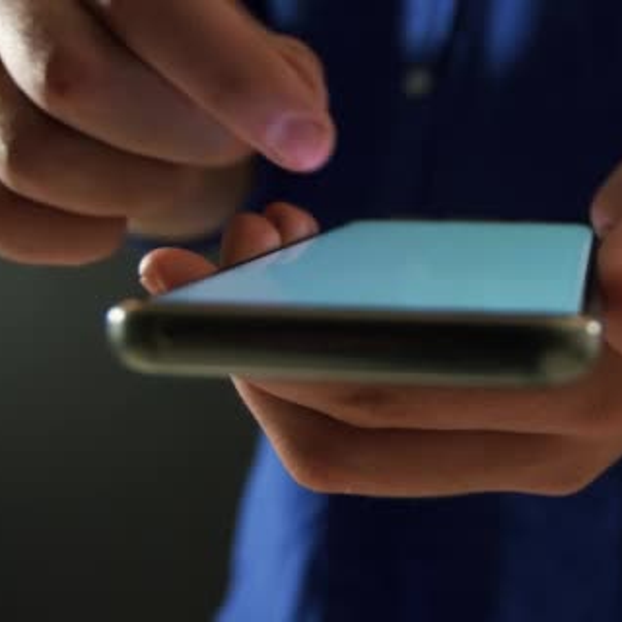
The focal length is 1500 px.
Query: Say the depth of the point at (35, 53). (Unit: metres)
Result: 0.318 m.
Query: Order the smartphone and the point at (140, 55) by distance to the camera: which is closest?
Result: The smartphone.
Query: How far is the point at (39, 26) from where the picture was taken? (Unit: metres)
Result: 0.319 m.
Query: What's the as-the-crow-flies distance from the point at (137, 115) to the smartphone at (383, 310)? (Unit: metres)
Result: 0.125 m.
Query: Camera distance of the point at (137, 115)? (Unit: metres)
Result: 0.326 m.
